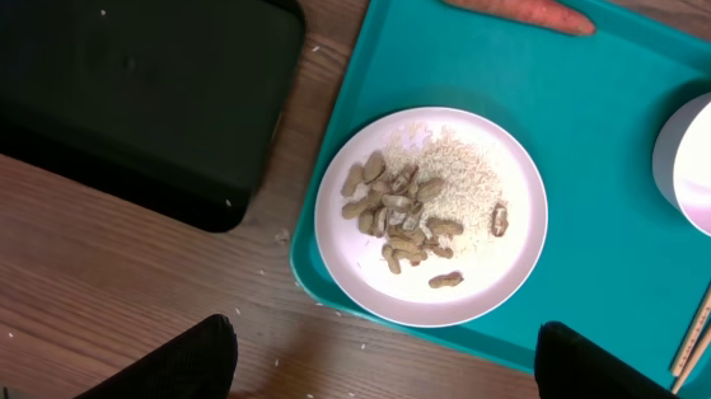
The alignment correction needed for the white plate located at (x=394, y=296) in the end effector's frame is 1 cm to the right and 17 cm down.
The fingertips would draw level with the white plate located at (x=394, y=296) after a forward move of 22 cm.
